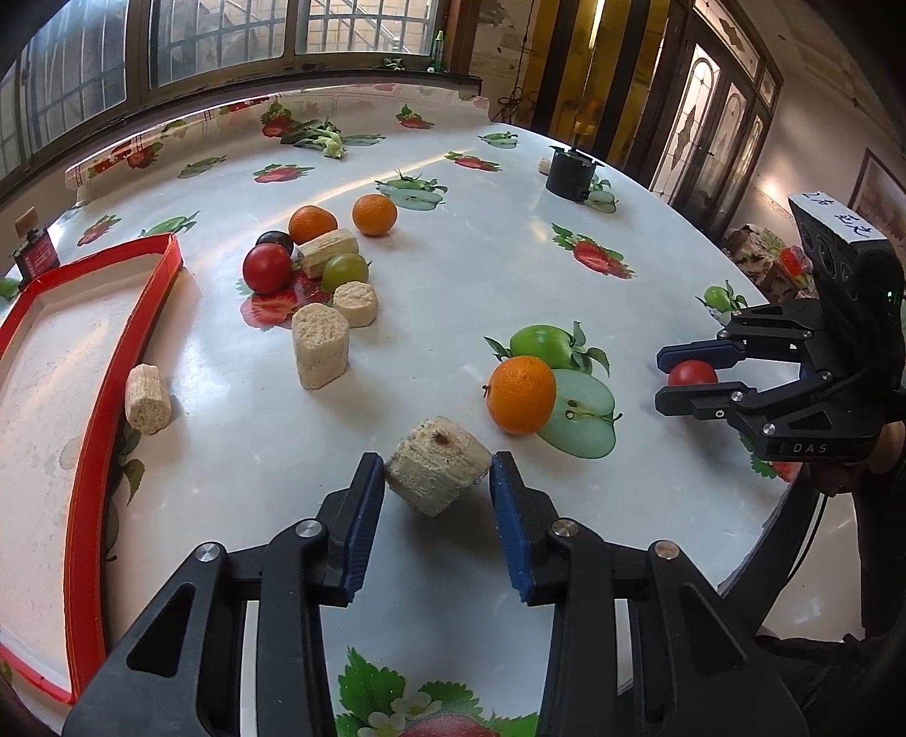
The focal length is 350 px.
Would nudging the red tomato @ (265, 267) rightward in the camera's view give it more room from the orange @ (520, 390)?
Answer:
No.
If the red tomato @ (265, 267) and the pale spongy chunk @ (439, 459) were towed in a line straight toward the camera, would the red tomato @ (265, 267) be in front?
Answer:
No.
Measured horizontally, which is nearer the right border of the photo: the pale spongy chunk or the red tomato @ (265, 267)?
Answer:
The pale spongy chunk.
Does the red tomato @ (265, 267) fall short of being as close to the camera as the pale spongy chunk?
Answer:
Yes.
